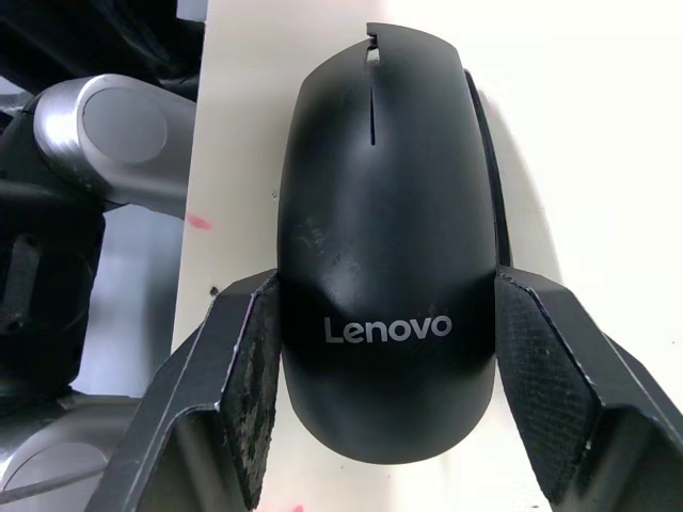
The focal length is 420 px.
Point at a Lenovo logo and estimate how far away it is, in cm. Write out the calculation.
Location: (356, 333)
Endpoints: (326, 330), (450, 329)
Size in pixels = √((450 - 326)² + (330 - 329)²) = 124 px
Actual size ≈ 2.6 cm
Depth = focal length · actual size / size in pixels = 420 · 2.6 / 124 = 8.8 cm
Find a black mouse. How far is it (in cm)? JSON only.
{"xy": [387, 228], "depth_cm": 8.8}
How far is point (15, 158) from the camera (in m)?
0.265
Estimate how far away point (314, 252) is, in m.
0.091
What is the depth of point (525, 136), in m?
0.142
